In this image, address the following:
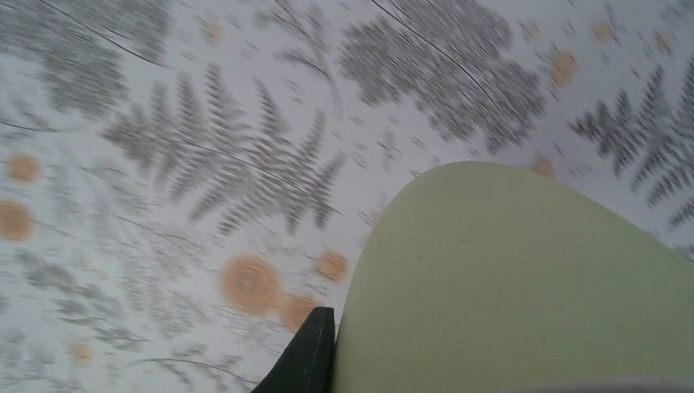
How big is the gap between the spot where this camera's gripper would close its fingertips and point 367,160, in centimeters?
13.0

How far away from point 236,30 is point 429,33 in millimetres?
113

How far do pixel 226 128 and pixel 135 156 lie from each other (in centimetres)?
6.5

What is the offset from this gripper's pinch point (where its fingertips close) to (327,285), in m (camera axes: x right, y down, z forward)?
(-0.015, 0.021, 0.129)

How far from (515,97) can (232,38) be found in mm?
169

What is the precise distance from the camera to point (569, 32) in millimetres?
190

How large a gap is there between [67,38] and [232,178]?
0.448 ft

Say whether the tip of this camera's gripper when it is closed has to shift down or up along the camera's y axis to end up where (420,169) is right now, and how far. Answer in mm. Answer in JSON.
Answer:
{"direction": "up", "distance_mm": 52}

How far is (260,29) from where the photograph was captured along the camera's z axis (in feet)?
0.679

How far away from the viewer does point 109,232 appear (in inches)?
9.29

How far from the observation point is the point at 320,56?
0.674ft

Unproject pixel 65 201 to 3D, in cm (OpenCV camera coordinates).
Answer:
(-19.2, 0.1, 23.6)

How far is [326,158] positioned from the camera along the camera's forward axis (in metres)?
0.214

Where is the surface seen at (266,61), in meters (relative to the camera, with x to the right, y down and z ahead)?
(-0.049, -0.082, 0.209)

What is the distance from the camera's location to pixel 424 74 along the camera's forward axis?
0.659ft

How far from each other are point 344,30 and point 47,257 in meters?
0.254

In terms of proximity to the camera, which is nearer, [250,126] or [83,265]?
[250,126]

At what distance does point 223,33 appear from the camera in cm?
20.9

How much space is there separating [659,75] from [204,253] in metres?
0.285

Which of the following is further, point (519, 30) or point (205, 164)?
point (205, 164)

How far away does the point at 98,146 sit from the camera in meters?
0.228

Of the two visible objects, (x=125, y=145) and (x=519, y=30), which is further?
(x=125, y=145)

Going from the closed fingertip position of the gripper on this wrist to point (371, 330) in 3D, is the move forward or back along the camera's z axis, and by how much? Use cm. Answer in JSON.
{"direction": "back", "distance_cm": 2.8}

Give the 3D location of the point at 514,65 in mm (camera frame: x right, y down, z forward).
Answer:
(93, -75, 195)

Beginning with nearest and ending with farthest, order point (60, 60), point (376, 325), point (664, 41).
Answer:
point (376, 325), point (664, 41), point (60, 60)

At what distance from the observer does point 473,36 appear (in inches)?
7.69

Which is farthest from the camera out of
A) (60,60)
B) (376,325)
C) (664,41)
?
(60,60)
